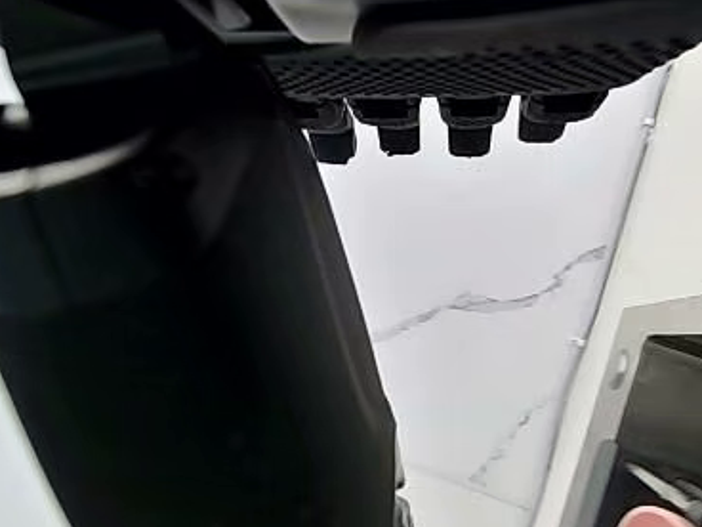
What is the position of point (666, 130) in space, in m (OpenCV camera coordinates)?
(0.307, -0.130, 0.533)

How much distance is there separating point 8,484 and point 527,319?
1.646 feet

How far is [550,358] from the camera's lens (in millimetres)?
532

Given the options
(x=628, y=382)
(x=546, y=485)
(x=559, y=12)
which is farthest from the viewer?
(x=546, y=485)

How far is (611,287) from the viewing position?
529mm

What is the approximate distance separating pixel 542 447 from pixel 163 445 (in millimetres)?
534

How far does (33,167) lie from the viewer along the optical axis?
0.048 meters

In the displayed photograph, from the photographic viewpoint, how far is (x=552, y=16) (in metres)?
0.051

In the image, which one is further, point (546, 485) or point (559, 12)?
point (546, 485)

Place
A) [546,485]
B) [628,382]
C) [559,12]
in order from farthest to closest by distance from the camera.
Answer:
[546,485] > [628,382] > [559,12]

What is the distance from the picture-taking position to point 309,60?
6.8 centimetres

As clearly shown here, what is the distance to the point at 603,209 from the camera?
539 mm

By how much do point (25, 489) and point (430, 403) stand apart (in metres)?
0.377

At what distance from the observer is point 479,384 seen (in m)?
0.541

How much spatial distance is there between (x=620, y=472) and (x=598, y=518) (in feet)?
0.114

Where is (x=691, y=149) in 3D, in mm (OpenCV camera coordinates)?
(284, -95, 455)

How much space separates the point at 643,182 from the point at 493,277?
0.174m

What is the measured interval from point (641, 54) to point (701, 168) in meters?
0.430

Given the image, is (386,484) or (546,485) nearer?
(386,484)

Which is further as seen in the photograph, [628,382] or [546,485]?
[546,485]

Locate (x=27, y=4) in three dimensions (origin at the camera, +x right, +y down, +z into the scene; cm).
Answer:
(-2.7, -2.2, 5.2)

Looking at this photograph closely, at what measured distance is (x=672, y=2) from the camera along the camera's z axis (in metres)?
0.048

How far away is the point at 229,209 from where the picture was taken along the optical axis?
0.051 meters
